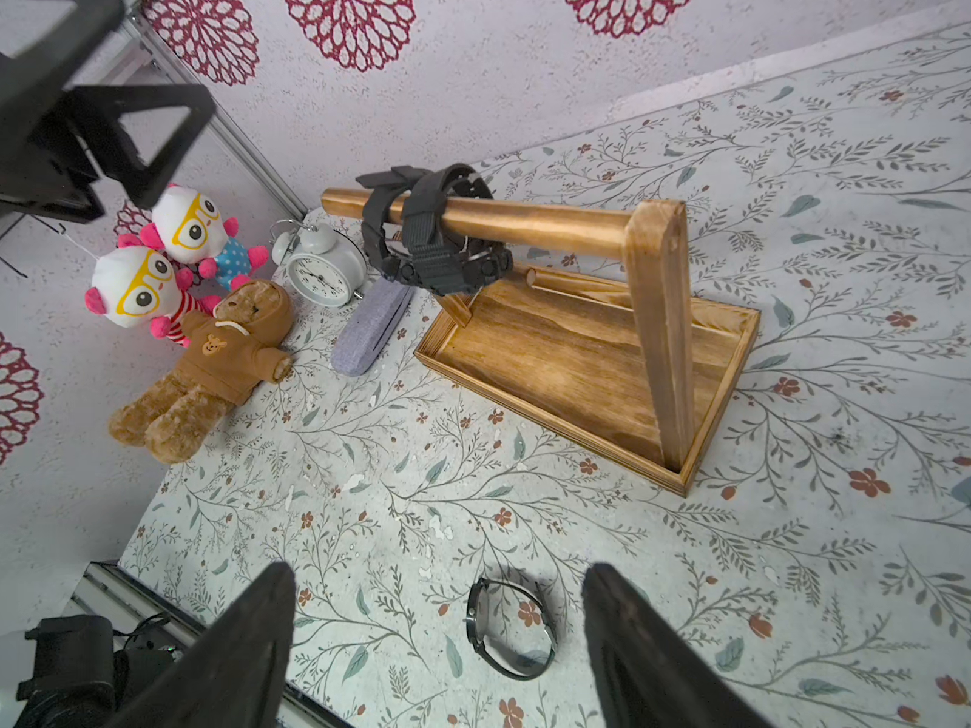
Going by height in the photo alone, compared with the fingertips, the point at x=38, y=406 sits higher.
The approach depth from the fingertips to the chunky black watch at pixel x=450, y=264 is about 0.16 metres.
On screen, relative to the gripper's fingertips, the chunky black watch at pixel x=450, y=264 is higher.
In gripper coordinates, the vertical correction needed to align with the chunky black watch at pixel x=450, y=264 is 0.03 metres up.
